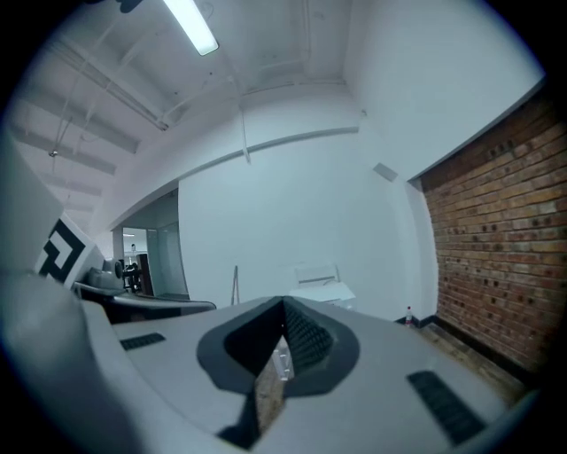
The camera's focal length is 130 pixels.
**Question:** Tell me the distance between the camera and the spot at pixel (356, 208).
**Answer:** 1.10 m.

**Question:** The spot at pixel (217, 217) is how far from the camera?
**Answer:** 1.29 m from the camera.

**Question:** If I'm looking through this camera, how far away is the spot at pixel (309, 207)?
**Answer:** Approximately 1.16 m.

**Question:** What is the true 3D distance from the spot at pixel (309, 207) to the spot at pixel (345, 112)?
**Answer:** roughly 1.22 m

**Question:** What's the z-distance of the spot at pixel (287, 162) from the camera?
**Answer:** That's 1.22 m.

